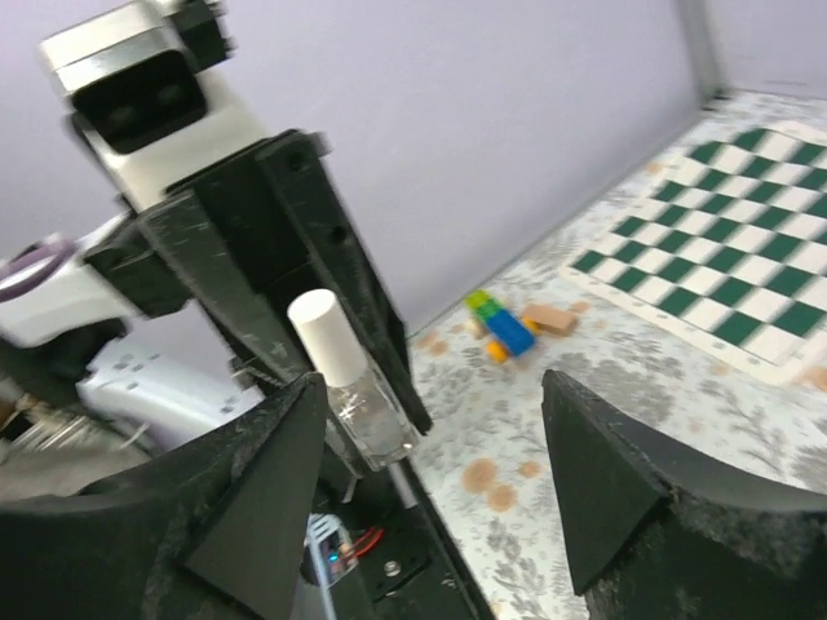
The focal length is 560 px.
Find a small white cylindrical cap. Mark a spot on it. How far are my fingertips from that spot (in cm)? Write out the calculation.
Where the fingertips would meet: at (432, 385), depth ≈ 14.9 cm
Small white cylindrical cap: at (318, 317), depth ≈ 16.8 cm
Forward = object depth - fingertip depth = 16.8 - 14.9 = 1.9 cm
Right of the fingertips ≈ -3.4 cm
Down from the fingertips ≈ -1.8 cm
Total distance = √(forward² + right² + down²) = √(1.9² + (-3.4)² + (-1.8)²) = 4.3 cm
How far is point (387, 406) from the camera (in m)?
0.193
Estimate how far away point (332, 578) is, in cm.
57.5
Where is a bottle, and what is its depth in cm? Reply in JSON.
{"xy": [367, 413], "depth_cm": 19.0}
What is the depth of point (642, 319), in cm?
61.2
